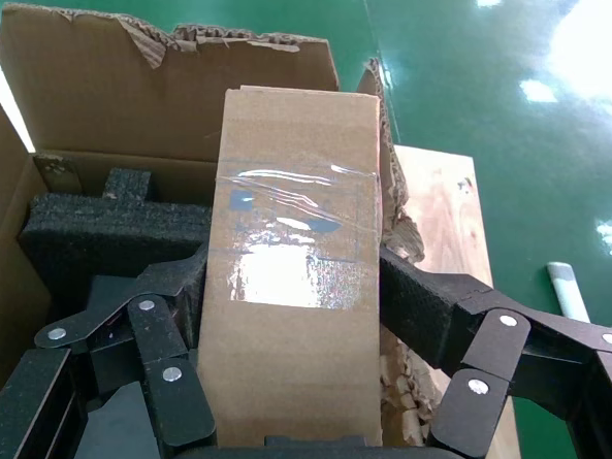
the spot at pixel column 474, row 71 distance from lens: 177.4 centimetres
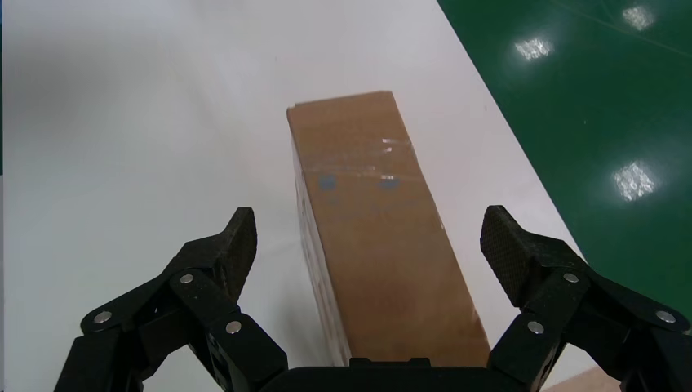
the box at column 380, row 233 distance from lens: 14.4 centimetres
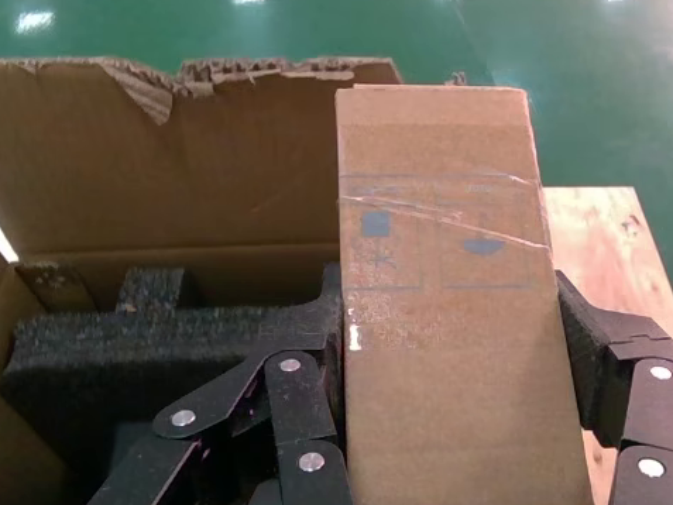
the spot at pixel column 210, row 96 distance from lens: 35.7 centimetres
